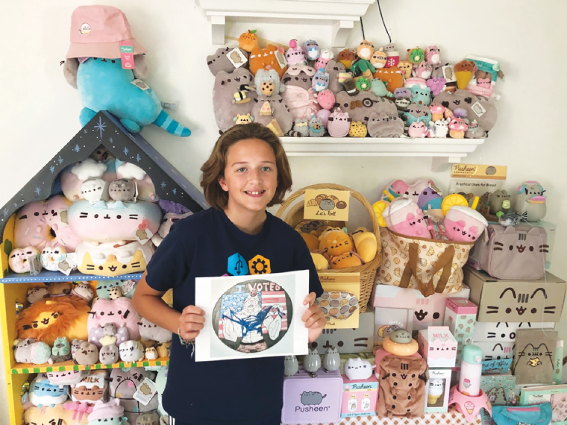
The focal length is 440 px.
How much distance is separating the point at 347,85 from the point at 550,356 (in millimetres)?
1322

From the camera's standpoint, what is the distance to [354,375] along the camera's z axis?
1512mm

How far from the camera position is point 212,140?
1.69m

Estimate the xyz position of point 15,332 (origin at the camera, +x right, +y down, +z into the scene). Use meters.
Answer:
(-0.86, 0.38, 1.42)

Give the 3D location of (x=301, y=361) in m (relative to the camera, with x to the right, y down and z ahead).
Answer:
(0.06, 0.52, 1.54)

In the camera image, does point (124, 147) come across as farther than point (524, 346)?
No

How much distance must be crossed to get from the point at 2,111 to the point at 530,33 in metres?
2.03

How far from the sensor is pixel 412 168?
1.83 metres

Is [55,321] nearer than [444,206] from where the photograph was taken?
Yes

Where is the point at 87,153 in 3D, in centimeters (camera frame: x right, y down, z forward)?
(-57, -17, 130)

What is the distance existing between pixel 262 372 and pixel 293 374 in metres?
0.38

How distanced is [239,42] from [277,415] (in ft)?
4.01

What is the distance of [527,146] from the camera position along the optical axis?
6.15 ft

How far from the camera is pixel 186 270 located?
1.09 m

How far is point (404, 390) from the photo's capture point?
4.94 ft

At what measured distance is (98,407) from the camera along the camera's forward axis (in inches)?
58.5

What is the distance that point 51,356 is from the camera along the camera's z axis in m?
1.41

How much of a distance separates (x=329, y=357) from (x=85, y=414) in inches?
33.3

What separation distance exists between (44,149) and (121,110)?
38 centimetres

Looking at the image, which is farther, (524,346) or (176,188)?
(524,346)

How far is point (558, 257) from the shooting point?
6.52 ft
